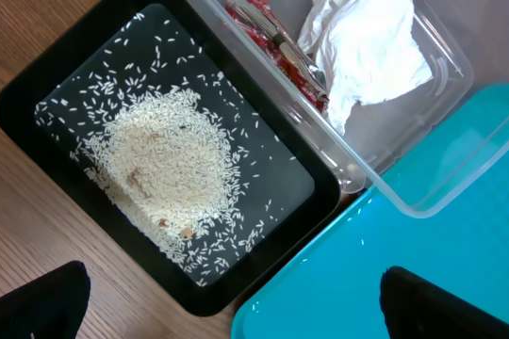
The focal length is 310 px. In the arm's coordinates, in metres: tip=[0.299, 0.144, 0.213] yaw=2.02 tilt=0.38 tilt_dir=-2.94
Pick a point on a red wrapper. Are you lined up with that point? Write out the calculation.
Red wrapper: pixel (278, 52)
Spot straight below the gripper: (214, 185)
Error right in the picture ≈ 0.052 m
Error up in the picture ≈ 0.120 m
Picture right, in the arm's axes = (cos(yaw), sin(yaw)) = (cos(2.02), sin(2.02)) = (-0.434, 0.901)
Picture up, in the arm's axes = (-sin(yaw), cos(yaw)) = (-0.901, -0.434)
Move = error right * picture right + error up * picture up = 0.052 * (-0.434, 0.901) + 0.120 * (-0.901, -0.434) = (-0.131, -0.005) m
Goal = tip + move = (0.299, 0.144) + (-0.131, -0.005) = (0.168, 0.139) m
Distance to move = sqrt((-0.131)^2 + (-0.005)^2) = 0.131 m
Lined up (within 0.02 m)? 0.131 >= 0.02, so no
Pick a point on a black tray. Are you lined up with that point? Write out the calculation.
Black tray: pixel (57, 85)
Spot straight below the gripper: (214, 185)
Error right in the picture ≈ -0.150 m
Error up in the picture ≈ 0.096 m
Picture right, in the arm's axes = (cos(yaw), sin(yaw)) = (cos(2.02), sin(2.02)) = (-0.434, 0.901)
Picture up, in the arm's axes = (-sin(yaw), cos(yaw)) = (-0.901, -0.434)
Move = error right * picture right + error up * picture up = -0.150 * (-0.434, 0.901) + 0.096 * (-0.901, -0.434) = (-0.021, -0.177) m
Goal = tip + move = (0.299, 0.144) + (-0.021, -0.177) = (0.278, -0.033) m
Distance to move = sqrt((-0.021)^2 + (-0.177)^2) = 0.178 m
Lined up (within 0.02 m)? 0.178 >= 0.02, so no
